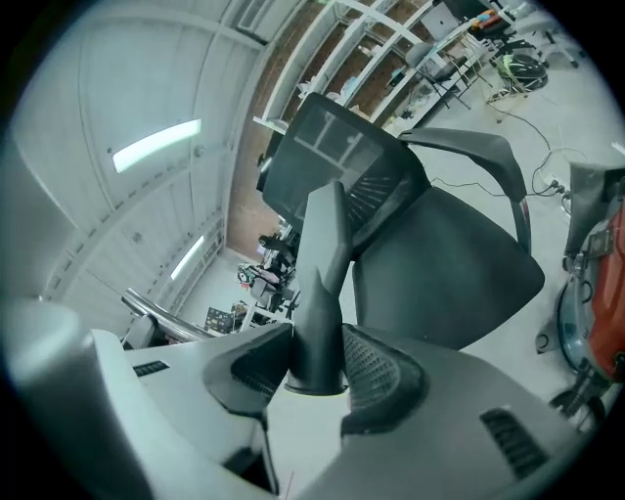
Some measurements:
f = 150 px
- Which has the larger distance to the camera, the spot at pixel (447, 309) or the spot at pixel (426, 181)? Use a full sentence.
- Comparing how far the spot at pixel (447, 309) and the spot at pixel (426, 181) are from the camera, the farther is the spot at pixel (426, 181).
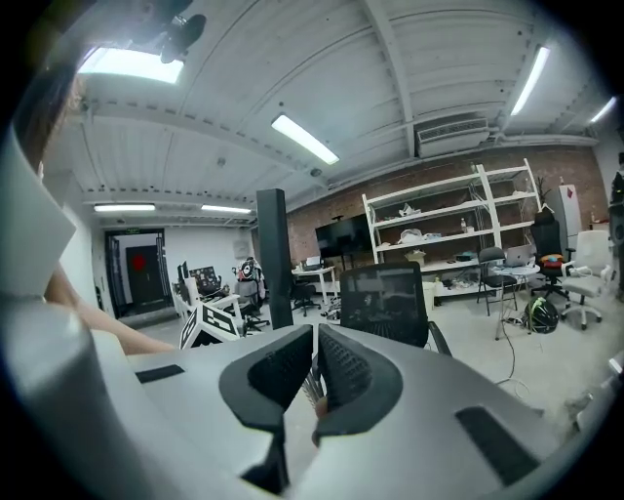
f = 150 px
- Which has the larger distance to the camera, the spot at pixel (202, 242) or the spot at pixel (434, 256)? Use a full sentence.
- Comparing how far the spot at pixel (202, 242) and the spot at pixel (434, 256) are from the camera, the farther is the spot at pixel (202, 242).
